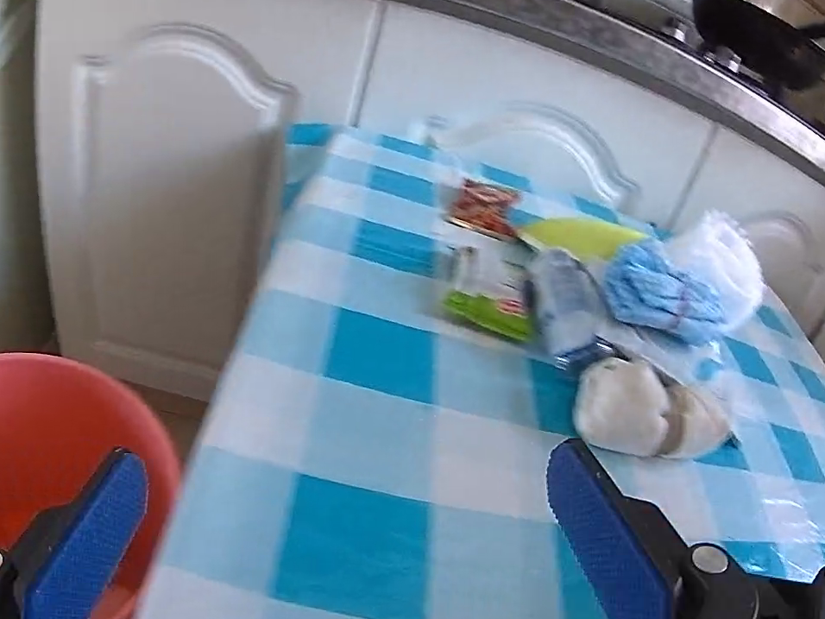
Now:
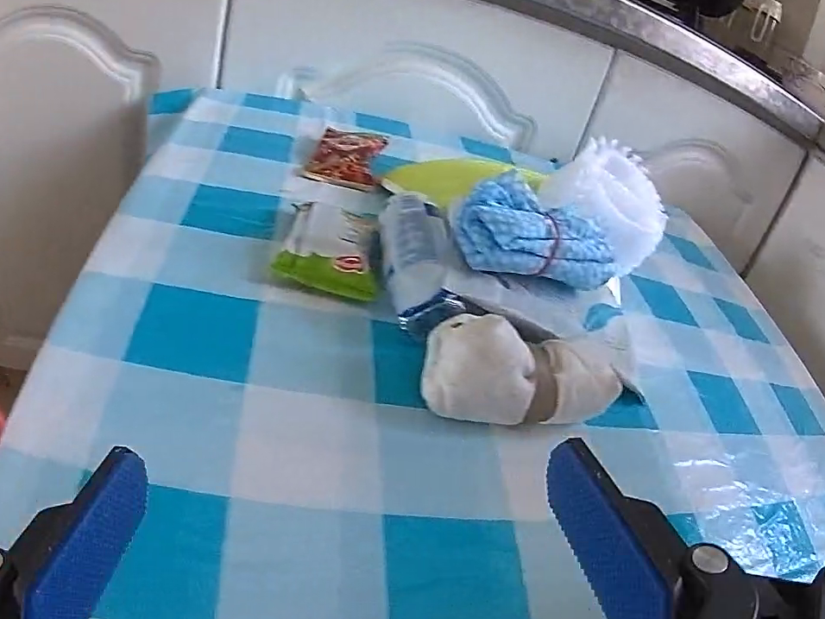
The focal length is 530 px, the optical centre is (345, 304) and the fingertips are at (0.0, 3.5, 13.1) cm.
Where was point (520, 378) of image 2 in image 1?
[658, 416]
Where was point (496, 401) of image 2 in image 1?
[639, 435]
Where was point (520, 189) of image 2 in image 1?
[658, 254]
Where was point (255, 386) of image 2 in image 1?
[443, 408]
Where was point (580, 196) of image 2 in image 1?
[698, 263]
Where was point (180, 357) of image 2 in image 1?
[373, 377]
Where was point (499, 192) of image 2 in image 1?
[641, 255]
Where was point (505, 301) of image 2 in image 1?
[642, 350]
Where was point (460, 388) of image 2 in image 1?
[613, 421]
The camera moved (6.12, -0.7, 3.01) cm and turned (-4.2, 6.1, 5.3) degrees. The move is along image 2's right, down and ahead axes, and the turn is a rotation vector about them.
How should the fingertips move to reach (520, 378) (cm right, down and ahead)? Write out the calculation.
Match in image 1: (658, 416)
Lens distortion: too large to triangulate
Depth ~ 22.0 cm
Right of the camera ~ 7.6 cm
Down from the camera ~ 3.3 cm
Offset = (right, down, depth) - fingertips = (7.6, 3.3, 22.0) - (0.0, 3.5, 13.1) = (7.6, -0.2, 8.9) cm
Between the fingers? no
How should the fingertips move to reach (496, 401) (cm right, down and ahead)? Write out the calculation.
Match in image 1: (639, 435)
Lens distortion: too large to triangulate
Depth ~ 22.0 cm
Right of the camera ~ 6.5 cm
Down from the camera ~ 4.2 cm
Offset = (right, down, depth) - fingertips = (6.5, 4.2, 22.0) - (0.0, 3.5, 13.1) = (6.5, 0.7, 8.9) cm
Between the fingers? no
